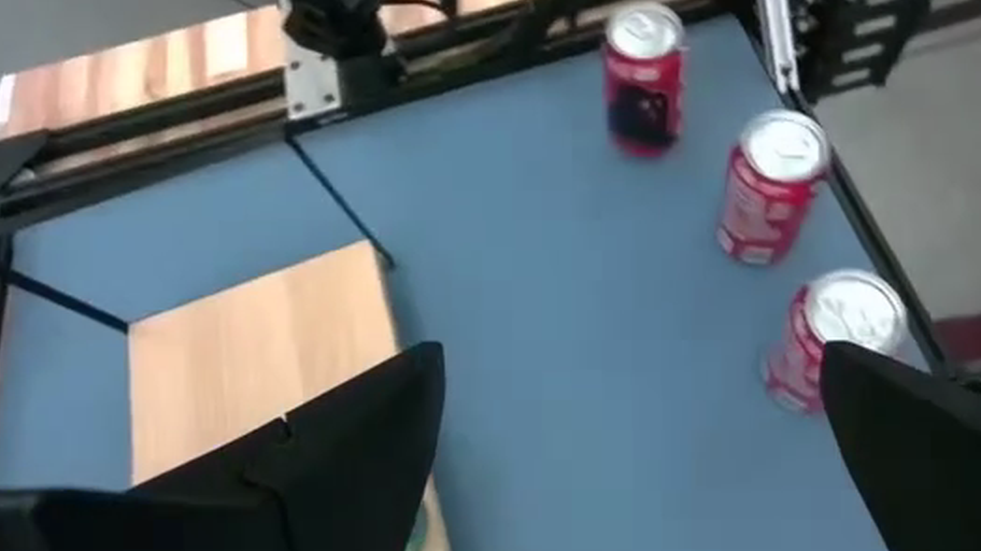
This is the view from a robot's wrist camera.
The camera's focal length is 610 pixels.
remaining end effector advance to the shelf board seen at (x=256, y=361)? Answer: 290 millimeters more.
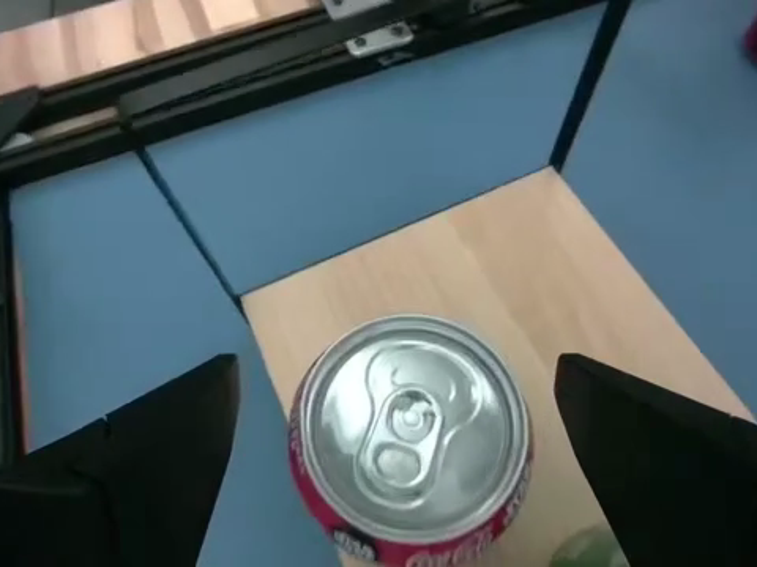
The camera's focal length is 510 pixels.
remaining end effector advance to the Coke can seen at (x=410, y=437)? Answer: 7 millimeters more.
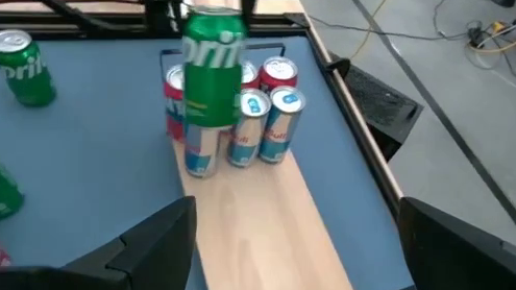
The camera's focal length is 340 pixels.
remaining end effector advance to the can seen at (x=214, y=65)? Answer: 262 millimeters more.
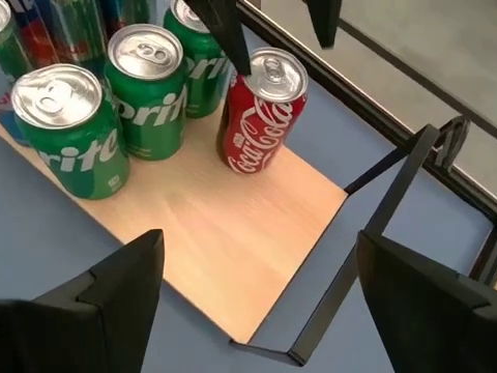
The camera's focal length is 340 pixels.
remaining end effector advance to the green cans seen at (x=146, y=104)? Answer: 170 millimeters more.
